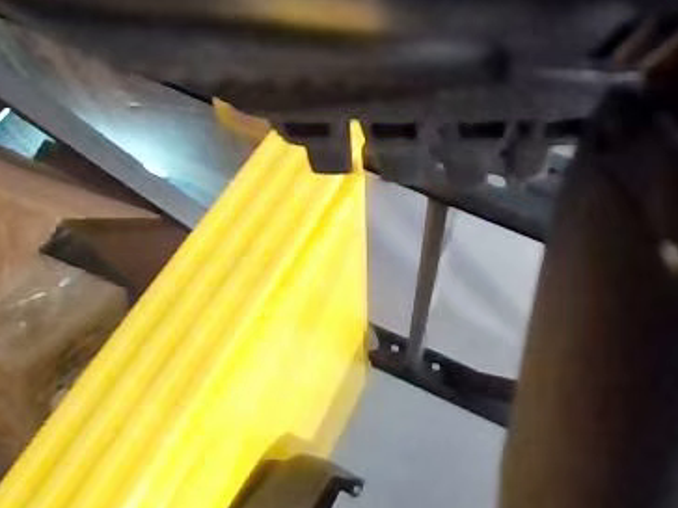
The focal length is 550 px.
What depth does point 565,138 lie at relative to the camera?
0.078m

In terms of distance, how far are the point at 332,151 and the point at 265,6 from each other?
4.2 centimetres

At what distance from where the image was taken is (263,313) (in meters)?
0.239

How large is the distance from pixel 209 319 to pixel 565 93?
7.47 inches

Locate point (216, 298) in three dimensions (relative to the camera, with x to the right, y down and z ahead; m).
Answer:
(-0.047, 0.018, 0.231)

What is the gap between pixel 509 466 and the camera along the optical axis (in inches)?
2.51

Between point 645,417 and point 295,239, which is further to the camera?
point 295,239

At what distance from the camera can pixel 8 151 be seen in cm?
62.3

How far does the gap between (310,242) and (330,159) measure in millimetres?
158

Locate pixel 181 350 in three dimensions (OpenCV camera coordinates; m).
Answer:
(-0.057, 0.036, 0.223)

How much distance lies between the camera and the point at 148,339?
22.6 centimetres

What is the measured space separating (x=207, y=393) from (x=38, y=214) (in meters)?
0.322

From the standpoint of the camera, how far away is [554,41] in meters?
0.051

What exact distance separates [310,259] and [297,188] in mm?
34

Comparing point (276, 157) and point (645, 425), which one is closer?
point (645, 425)

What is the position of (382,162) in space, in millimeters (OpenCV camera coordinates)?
(7, -15, 91)

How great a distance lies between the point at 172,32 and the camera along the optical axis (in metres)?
0.056

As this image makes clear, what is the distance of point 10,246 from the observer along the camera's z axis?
464mm

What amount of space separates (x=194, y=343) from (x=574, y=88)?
19.2 centimetres

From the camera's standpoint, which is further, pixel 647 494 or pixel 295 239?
pixel 295 239

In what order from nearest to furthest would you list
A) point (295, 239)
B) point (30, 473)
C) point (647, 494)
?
1. point (647, 494)
2. point (30, 473)
3. point (295, 239)

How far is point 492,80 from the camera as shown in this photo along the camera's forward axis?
2.27 inches

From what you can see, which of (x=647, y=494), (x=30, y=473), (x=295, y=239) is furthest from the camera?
(x=295, y=239)
